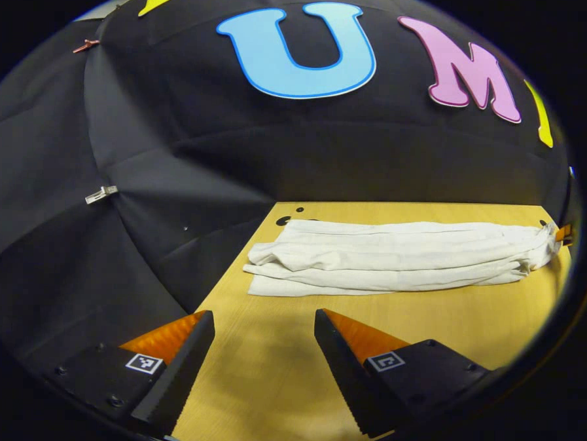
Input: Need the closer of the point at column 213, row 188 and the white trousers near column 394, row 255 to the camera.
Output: the white trousers near column 394, row 255
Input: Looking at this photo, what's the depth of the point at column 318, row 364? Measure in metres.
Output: 0.207 m
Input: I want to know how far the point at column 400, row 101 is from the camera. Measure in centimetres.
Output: 32.8 cm
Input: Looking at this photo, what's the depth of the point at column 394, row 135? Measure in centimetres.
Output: 39.6 cm
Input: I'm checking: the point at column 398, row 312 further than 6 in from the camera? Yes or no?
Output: yes
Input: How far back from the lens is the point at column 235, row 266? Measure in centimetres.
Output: 41.1 cm
